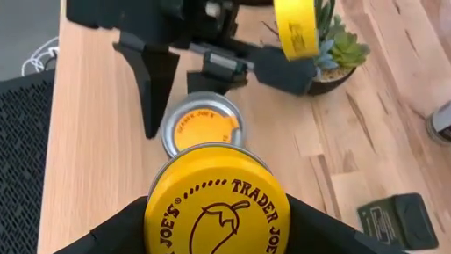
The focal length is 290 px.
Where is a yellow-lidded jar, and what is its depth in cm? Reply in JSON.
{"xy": [218, 212], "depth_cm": 8.5}
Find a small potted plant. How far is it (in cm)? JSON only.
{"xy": [342, 56], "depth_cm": 36.5}
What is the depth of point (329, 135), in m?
0.41
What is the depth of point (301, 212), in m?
0.09
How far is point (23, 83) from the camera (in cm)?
71.7
